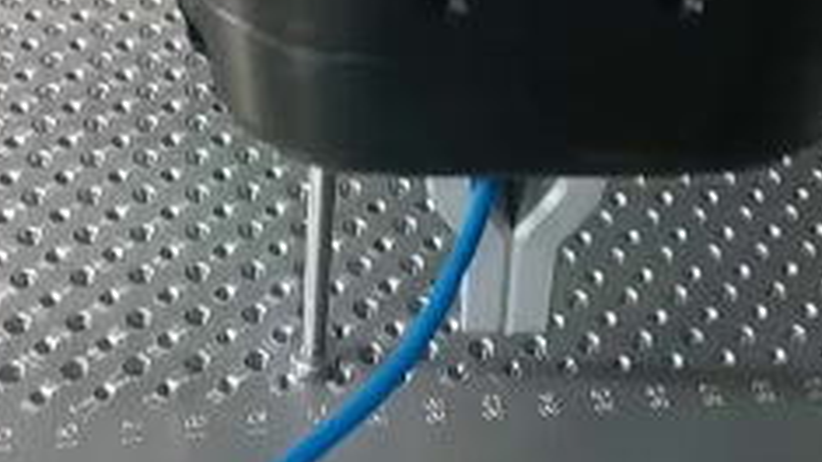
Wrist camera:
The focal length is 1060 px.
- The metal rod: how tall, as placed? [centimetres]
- 9.1 cm.
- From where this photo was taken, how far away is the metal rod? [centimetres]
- 30.2 cm.
